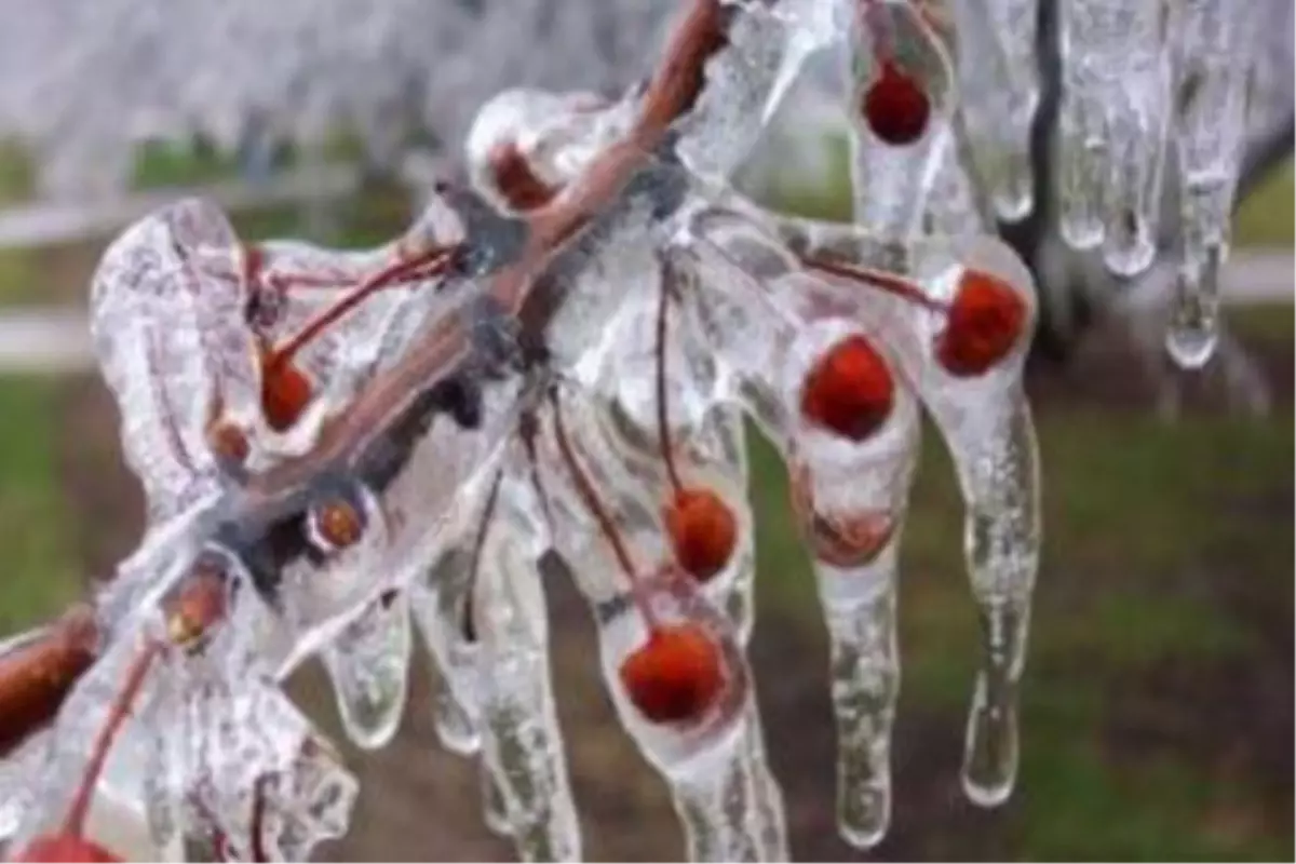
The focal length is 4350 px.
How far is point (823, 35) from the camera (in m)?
0.44
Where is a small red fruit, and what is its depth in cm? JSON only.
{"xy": [849, 390], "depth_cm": 40.1}
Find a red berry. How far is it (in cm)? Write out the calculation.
Location: (980, 325)
Edges: (955, 375), (1000, 280)
Size in pixels = √((1000 - 955)² + (375 - 280)²) = 105 px
Real size ≈ 1.0 cm
Distance from the camera = focal length · real size / size in pixels = 4350 · 1.0 / 105 = 41.4 cm
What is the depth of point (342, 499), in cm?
38.9
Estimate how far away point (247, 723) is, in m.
0.37
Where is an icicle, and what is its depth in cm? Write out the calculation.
Location: (972, 435)
Edges: (931, 239), (1009, 793)
Size in pixels = √((1009 - 931)² + (793 - 239)²) = 559 px
Real size ≈ 5.5 cm
Distance from the camera = focal length · real size / size in pixels = 4350 · 5.5 / 559 = 42.8 cm
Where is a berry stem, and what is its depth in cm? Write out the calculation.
Location: (598, 512)
Edges: (550, 393), (656, 631)
Size in pixels = √((656 - 550)² + (631 - 393)²) = 261 px
Real size ≈ 2.5 cm
Distance from the camera = focal length · real size / size in pixels = 4350 · 2.5 / 261 = 41.7 cm
